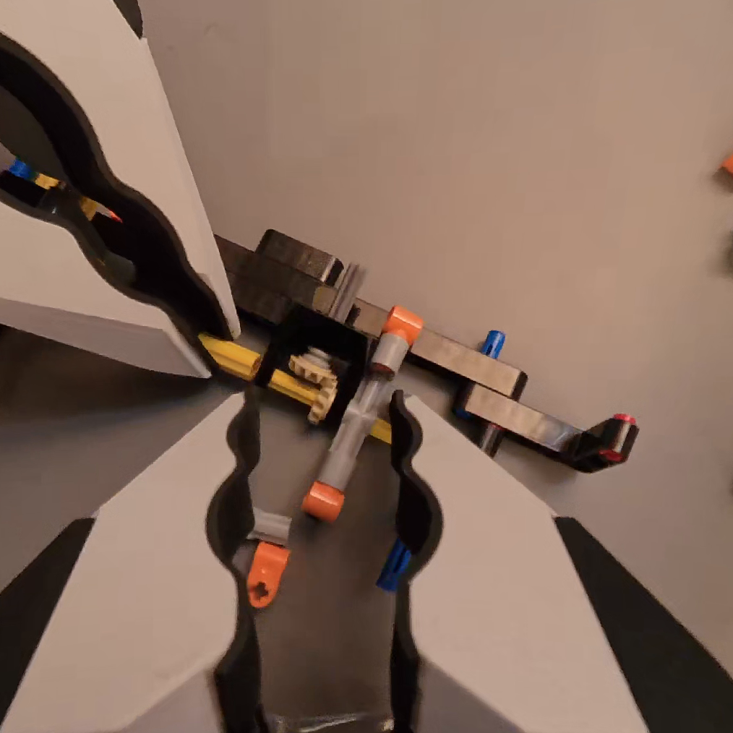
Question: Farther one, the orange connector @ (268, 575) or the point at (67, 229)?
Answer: The orange connector @ (268, 575) lies farther out.

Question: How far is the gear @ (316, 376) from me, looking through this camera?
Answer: 0.145 meters.

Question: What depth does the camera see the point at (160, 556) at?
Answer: Estimated at 0.079 meters.

